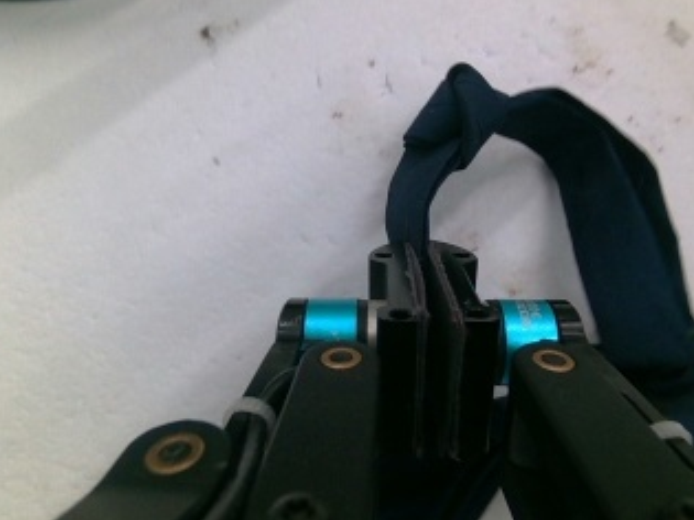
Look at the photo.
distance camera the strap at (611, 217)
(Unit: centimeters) Roughly 10.5 cm.
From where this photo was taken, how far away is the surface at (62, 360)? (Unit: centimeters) The depth is 12.7 cm.
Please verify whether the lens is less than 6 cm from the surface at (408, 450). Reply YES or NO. NO
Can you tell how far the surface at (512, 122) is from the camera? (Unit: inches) Estimated at 4.6 in.
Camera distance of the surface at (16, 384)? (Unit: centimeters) Maybe 12.6 cm.
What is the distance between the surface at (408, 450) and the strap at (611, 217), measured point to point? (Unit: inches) approx 2.7 in
